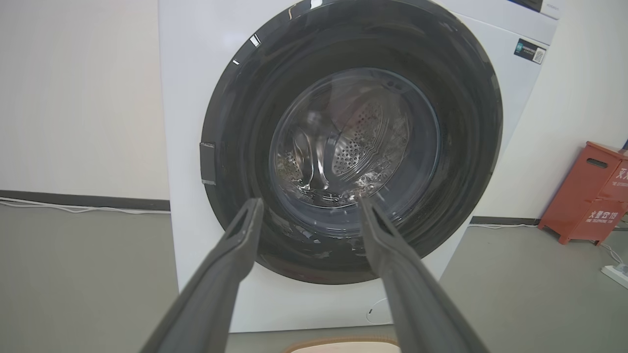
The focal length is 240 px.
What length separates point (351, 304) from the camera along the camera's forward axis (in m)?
0.56

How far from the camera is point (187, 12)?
290 millimetres

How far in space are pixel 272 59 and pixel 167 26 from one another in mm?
137

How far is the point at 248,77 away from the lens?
0.31 m

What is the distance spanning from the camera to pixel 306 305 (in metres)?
0.53

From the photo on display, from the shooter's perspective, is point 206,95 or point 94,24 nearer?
point 206,95

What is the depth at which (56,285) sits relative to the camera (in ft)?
2.00

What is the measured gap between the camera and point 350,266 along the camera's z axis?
0.45m

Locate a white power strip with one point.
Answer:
[615, 272]

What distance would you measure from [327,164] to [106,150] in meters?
0.98

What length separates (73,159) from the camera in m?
0.92

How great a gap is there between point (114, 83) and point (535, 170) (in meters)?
1.71

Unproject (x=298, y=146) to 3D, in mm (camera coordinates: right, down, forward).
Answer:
(-23, -41, 406)

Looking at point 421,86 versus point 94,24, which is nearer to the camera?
point 421,86

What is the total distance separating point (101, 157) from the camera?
93.6cm

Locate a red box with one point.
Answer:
(588, 196)

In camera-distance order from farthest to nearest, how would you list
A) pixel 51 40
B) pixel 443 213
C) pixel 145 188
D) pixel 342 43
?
pixel 145 188 → pixel 51 40 → pixel 443 213 → pixel 342 43

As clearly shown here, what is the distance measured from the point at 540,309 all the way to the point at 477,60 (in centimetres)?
88.9

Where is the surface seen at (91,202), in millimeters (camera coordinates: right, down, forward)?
(-949, 138, 993)
